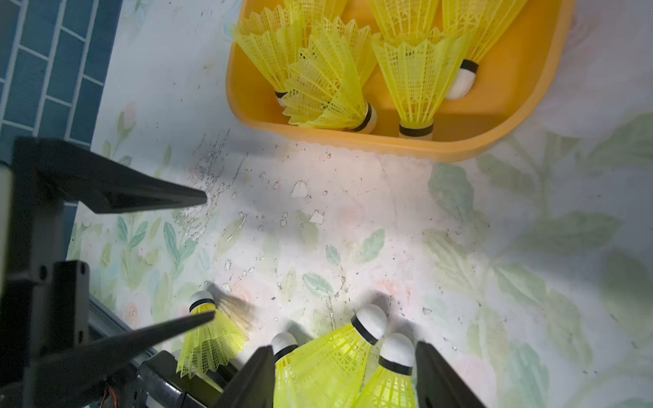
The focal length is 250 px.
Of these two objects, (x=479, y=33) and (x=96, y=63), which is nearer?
(x=479, y=33)

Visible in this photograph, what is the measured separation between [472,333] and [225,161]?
1.032ft

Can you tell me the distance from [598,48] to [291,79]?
222 mm

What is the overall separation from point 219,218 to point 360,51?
239 mm

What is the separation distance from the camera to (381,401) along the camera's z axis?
0.174 metres

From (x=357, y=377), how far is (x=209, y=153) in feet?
0.989

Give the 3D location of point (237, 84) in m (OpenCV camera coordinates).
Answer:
(-0.081, -0.103, 0.236)

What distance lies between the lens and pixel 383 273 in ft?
0.708

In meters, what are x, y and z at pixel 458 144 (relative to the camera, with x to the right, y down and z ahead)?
(0.076, -0.032, 0.140)

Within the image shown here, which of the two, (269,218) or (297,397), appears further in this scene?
(269,218)

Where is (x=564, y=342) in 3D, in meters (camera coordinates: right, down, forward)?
(0.161, 0.087, 0.155)

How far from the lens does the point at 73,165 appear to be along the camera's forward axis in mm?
128

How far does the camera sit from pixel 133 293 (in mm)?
380

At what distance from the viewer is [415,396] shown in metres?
0.173

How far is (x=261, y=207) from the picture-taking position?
28.8cm

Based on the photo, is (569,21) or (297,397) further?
(297,397)

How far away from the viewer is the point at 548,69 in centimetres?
12.7

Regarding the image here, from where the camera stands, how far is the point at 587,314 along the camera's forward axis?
15.2cm

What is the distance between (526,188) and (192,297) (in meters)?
0.342

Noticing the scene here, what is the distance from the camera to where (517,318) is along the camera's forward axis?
0.553ft

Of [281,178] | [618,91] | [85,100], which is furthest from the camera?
[85,100]

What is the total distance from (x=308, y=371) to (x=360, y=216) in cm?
12.9

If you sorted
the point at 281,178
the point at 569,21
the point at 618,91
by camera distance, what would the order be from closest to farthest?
the point at 569,21 → the point at 618,91 → the point at 281,178
